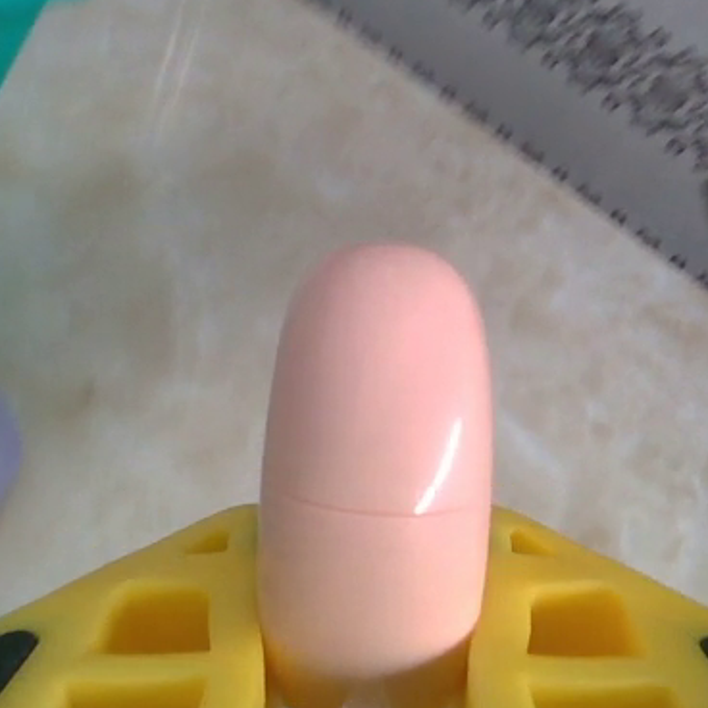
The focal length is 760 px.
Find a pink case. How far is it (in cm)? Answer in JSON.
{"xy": [374, 464], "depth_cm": 5.8}
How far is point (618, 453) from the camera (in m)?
0.37
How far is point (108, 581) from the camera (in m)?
0.07
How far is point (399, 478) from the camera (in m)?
0.06
